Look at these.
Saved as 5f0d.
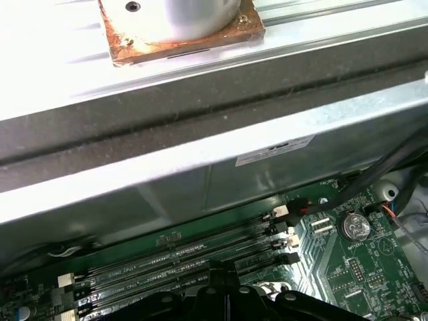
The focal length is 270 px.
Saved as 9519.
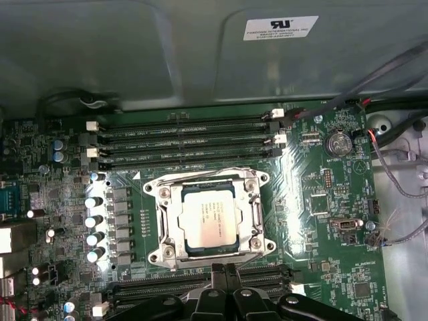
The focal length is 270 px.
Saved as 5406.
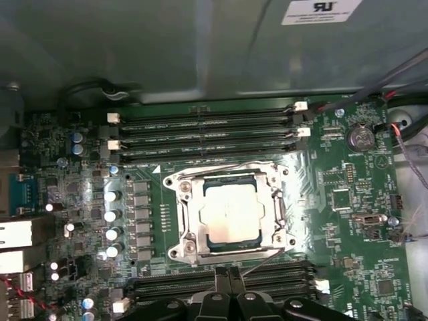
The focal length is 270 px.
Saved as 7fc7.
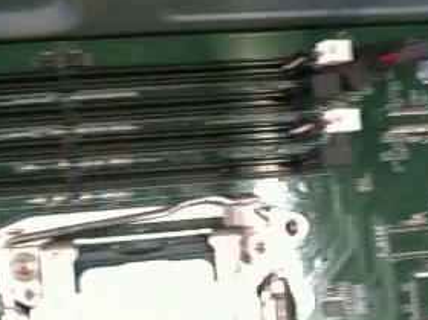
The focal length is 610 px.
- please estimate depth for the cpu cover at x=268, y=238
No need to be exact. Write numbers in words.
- eighteen centimetres
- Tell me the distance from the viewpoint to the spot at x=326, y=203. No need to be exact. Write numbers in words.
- twenty centimetres
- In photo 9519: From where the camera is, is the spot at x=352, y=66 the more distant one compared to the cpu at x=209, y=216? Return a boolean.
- false
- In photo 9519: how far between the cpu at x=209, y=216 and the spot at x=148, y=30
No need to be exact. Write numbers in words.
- fourteen centimetres
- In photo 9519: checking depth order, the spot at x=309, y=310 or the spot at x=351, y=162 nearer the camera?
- the spot at x=309, y=310
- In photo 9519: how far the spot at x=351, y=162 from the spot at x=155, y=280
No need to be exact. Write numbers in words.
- nineteen centimetres
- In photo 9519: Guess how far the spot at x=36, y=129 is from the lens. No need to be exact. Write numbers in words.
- twenty-one centimetres
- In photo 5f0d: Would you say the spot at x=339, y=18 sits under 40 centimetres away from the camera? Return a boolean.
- true
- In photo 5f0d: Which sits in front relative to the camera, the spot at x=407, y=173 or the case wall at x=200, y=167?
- the case wall at x=200, y=167
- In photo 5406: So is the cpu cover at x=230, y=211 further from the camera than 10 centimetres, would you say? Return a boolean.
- true
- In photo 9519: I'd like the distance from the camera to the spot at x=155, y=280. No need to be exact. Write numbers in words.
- twenty-one centimetres
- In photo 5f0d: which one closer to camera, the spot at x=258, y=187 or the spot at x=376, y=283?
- the spot at x=258, y=187
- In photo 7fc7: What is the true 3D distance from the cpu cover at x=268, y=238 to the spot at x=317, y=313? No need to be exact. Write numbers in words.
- three centimetres
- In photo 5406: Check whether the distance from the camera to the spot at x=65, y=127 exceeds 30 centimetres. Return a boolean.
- false
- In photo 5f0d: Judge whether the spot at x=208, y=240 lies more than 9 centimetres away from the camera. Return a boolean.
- true
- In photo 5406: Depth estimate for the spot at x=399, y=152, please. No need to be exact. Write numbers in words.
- twenty-four centimetres
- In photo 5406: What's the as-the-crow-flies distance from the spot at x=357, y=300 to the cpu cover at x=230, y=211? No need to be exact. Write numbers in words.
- thirteen centimetres
